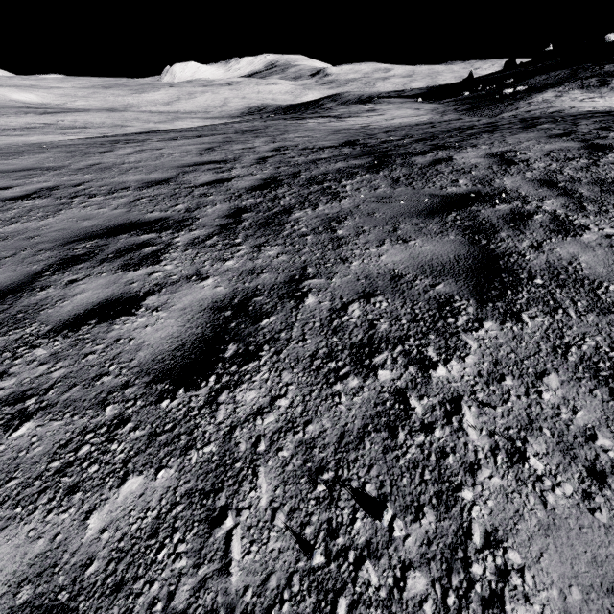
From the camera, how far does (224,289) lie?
101 inches

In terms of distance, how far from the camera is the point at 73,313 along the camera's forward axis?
2.36 meters

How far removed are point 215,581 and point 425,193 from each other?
14.5 ft

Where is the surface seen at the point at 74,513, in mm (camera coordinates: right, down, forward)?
(-921, 818, 1215)

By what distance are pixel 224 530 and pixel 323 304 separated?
1462 millimetres

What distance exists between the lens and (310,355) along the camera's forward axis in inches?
72.6

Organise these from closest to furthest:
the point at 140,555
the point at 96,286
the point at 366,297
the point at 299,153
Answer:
the point at 140,555 < the point at 366,297 < the point at 96,286 < the point at 299,153

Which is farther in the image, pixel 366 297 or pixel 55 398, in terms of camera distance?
pixel 366 297

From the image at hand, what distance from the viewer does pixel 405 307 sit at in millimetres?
2150

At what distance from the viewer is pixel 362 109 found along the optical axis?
81.5ft

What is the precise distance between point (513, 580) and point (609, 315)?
1.76 metres

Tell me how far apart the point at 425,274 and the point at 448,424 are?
4.48ft

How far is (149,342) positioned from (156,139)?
12097 mm

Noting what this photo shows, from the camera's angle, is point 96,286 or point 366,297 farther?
point 96,286

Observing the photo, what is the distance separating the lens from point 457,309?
82.1 inches

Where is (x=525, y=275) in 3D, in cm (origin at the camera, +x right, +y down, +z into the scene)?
(167, -24, 235)

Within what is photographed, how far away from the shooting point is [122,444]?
1444mm

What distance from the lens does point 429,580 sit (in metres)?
0.99

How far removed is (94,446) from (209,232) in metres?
2.67

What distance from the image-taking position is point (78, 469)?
4.45ft

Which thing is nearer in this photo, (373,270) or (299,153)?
(373,270)

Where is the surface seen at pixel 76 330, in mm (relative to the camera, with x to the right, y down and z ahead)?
(-1637, 167, 2178)

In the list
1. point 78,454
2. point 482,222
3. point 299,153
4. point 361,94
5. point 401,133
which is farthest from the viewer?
point 361,94
